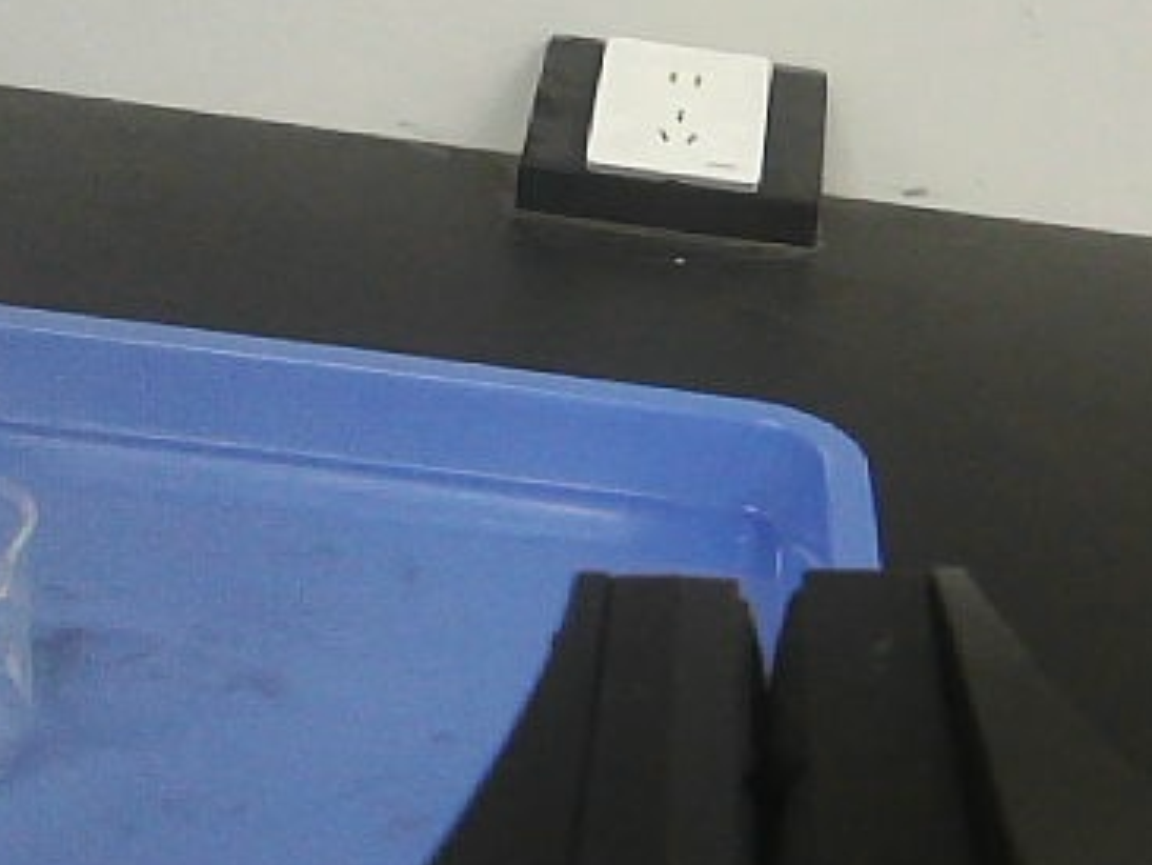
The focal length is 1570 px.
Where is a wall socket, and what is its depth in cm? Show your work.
Location: (680, 112)
Opposite edges: (595, 102), (764, 126)
Size in the image = √((764 - 595)² + (126 - 102)²) = 171 px
True size ≈ 8.4 cm
Depth = focal length · true size / size in the image = 1570 · 8.4 / 171 = 77.1 cm
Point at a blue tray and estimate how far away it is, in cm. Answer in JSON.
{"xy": [307, 554], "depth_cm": 45.3}
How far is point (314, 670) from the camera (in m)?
0.406
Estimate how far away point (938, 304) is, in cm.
70.6
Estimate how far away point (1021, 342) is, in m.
0.680
